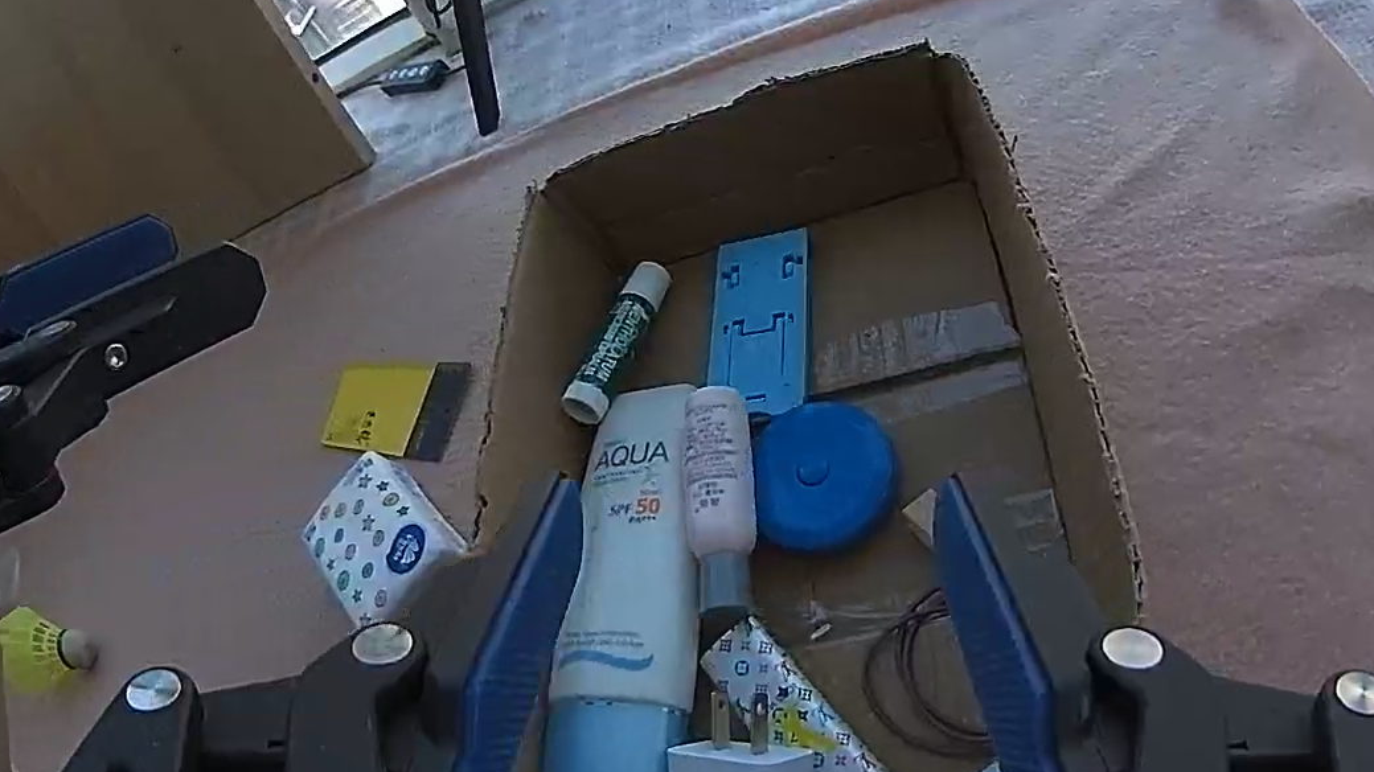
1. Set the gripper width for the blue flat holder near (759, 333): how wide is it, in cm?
3.8 centimeters.
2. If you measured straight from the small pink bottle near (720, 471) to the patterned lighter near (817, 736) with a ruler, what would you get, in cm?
8.4 centimeters.
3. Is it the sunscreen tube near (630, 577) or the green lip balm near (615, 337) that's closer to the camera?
The sunscreen tube.
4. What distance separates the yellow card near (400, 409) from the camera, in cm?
36.2 centimeters.
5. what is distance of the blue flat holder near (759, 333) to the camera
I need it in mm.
289 millimeters.
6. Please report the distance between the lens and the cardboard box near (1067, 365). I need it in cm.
19.4 centimeters.
